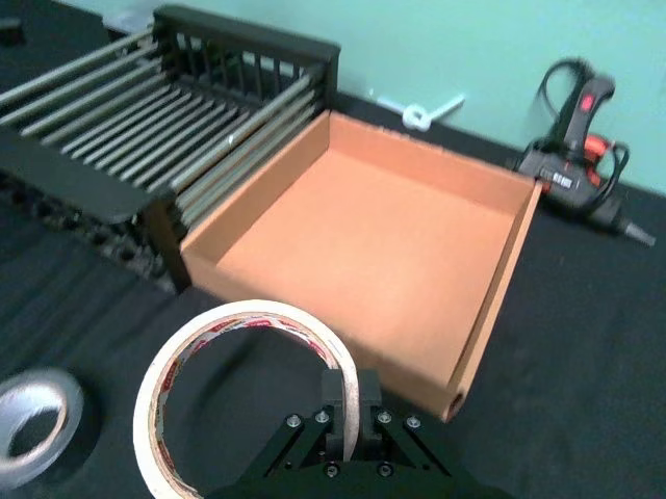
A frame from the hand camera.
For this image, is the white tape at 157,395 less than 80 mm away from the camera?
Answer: no
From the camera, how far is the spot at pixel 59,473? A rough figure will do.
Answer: 21 cm
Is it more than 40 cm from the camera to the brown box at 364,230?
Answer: no
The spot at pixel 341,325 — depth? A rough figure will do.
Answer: 28 cm
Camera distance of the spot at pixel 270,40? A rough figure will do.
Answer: 38 cm
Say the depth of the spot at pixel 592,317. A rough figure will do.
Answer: 29 cm
